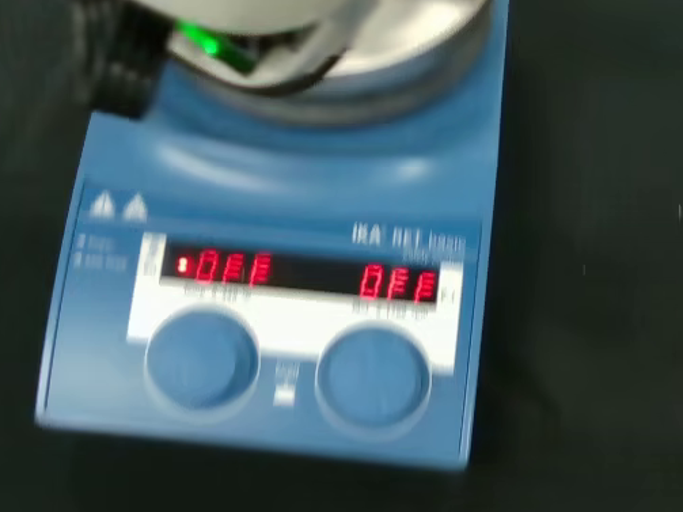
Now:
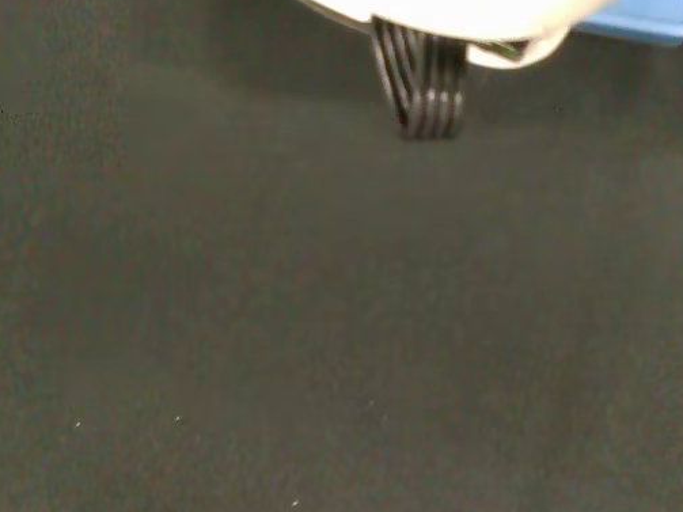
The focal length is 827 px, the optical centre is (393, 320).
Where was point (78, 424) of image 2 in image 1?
out of view
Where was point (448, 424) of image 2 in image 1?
out of view
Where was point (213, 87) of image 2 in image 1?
out of view
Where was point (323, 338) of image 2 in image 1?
out of view
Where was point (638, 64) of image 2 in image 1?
[424, 473]
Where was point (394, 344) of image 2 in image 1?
out of view
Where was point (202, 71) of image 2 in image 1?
[45, 507]
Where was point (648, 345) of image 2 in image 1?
out of view
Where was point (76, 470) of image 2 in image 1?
out of view
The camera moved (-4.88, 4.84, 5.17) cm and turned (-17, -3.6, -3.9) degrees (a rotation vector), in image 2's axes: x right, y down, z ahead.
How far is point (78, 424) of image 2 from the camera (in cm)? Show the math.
In image 1: out of view, so can't triangulate
Estimated depth ≈ 25.4 cm
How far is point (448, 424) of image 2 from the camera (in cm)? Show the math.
In image 1: out of view, so can't triangulate
Estimated depth ≈ 25.4 cm
